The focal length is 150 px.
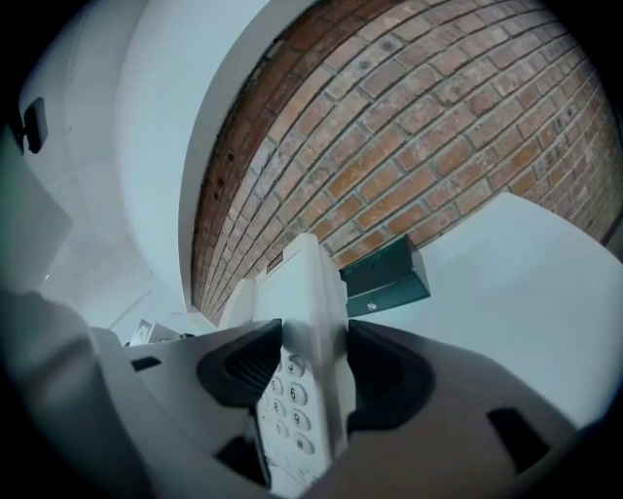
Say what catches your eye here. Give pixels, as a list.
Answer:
- phone (306,361)

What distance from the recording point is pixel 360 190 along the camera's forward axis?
0.360 m

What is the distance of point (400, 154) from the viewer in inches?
11.13

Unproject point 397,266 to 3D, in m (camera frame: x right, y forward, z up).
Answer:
(0.182, 0.294, -0.037)

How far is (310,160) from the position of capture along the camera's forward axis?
1.195 ft

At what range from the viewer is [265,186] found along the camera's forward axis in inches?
17.78

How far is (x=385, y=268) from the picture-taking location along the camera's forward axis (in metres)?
0.323

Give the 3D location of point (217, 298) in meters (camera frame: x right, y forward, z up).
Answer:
(-0.873, 1.165, -0.447)

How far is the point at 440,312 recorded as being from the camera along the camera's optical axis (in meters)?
0.203

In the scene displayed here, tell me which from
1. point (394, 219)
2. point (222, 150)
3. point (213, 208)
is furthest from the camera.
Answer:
point (213, 208)

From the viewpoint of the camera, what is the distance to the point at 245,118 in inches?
13.64

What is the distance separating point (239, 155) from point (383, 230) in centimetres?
51.8

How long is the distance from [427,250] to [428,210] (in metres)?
0.108

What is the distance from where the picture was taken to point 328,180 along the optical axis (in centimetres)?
37.7

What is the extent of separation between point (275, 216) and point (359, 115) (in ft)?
1.272

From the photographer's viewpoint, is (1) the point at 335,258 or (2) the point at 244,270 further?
(2) the point at 244,270

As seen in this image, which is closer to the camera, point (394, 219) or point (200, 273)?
point (394, 219)

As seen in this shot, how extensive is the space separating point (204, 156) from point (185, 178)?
10.4 centimetres
